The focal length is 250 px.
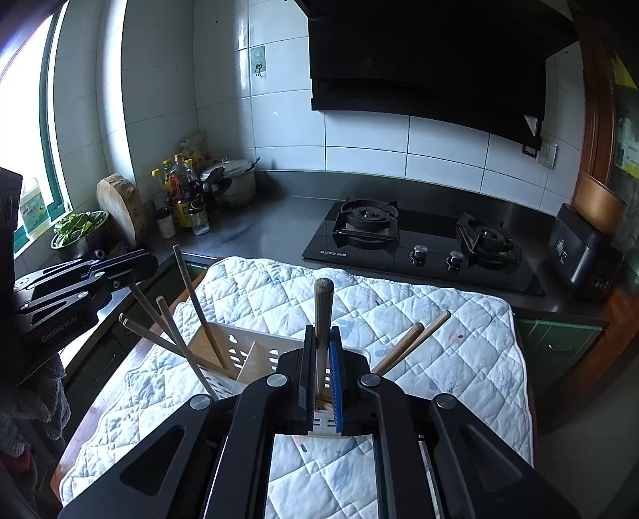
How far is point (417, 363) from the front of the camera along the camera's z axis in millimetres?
371

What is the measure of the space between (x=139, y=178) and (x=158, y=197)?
12.2 centimetres

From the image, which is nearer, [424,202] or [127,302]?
[127,302]

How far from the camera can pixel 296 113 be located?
85.0 cm

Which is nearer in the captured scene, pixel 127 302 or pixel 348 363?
pixel 348 363

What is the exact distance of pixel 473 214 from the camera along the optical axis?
2.786 ft

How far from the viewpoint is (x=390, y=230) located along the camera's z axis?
72.8cm

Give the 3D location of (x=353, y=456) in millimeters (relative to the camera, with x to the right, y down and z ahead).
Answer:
(46, 245, 257)

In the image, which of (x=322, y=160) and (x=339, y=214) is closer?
(x=339, y=214)

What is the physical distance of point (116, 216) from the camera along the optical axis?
0.651 meters

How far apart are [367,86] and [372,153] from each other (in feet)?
0.909

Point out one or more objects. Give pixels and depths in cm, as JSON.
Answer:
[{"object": "white slotted holder", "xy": [255, 351], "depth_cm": 26.9}]

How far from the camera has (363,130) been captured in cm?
82.9

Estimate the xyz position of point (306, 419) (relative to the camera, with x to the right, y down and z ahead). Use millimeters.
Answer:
(-4, 46, 67)

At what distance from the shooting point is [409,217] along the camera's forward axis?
33.99 inches

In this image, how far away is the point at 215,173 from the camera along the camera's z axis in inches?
32.11

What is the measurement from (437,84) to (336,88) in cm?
36.0

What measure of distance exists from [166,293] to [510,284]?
1.070 metres
